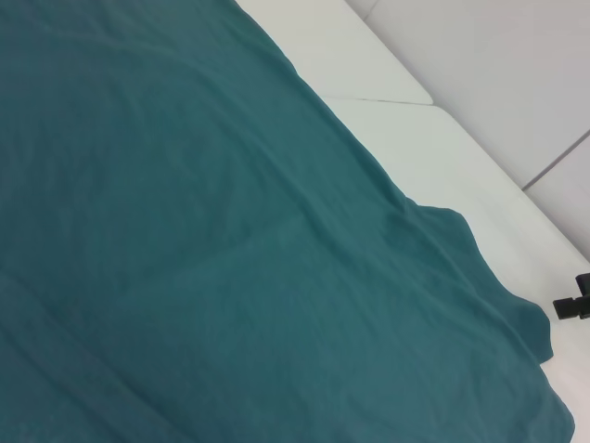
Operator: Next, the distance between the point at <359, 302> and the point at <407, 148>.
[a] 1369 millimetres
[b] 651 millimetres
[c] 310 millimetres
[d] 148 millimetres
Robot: c
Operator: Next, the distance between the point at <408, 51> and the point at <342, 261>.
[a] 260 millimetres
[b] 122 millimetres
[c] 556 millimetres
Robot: c
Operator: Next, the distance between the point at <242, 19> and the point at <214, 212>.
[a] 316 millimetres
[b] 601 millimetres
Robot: a
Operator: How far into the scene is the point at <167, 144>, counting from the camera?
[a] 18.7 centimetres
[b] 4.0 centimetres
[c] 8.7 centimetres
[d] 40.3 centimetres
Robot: d
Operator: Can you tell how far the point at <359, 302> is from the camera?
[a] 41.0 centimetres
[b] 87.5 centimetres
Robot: a
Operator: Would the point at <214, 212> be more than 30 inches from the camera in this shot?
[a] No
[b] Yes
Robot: a
